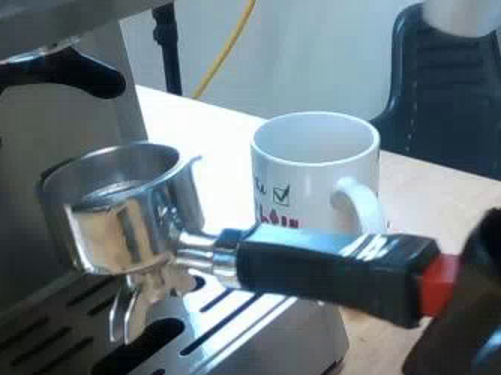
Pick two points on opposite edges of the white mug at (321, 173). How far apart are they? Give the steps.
Actual span ≈ 7.7 cm
Endpoints: (254, 173), (378, 173)
Span in pixels = 378 − 254 = 124 px
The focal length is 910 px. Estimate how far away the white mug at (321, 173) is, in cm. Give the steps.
Distance from the camera = focal length × actual span ÷ span in pixels = 910 × 7.7 ÷ 124 = 56.5 cm
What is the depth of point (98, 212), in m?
0.348
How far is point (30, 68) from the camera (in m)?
0.395
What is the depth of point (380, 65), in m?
1.556
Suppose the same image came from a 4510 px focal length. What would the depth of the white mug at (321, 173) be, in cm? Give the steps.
Distance from the camera = focal length × actual span ÷ span in pixels = 4510 × 7.7 ÷ 124 = 280.1 cm
